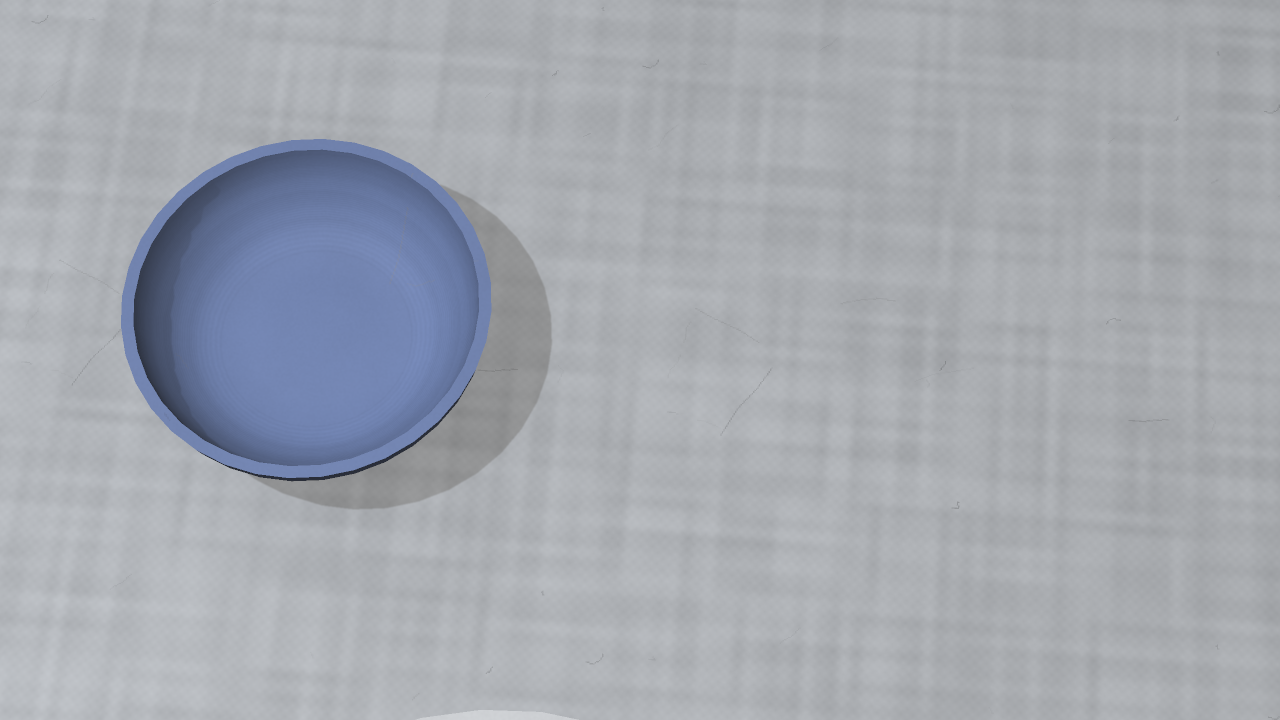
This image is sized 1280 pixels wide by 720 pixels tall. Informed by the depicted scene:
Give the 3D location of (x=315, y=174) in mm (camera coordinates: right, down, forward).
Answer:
(-81, -46, 662)

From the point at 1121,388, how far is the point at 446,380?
0.548 feet

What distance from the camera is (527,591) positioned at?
2.092ft

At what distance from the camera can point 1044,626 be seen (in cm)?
63.4

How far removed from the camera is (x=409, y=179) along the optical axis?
654mm

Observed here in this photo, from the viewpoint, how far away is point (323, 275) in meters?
0.665

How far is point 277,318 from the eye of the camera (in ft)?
2.168

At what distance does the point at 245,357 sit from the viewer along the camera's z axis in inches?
25.86

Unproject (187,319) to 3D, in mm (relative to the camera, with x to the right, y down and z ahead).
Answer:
(-112, -10, 656)

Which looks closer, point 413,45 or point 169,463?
point 169,463

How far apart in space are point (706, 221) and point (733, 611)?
10.4 centimetres

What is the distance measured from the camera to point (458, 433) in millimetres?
653

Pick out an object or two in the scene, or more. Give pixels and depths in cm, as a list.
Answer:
- bowl (306, 309): 66.2 cm

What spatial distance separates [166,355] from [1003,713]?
0.721 feet

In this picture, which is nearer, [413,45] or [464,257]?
[464,257]

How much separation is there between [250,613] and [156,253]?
0.091 meters

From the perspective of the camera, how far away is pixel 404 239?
26.14 inches
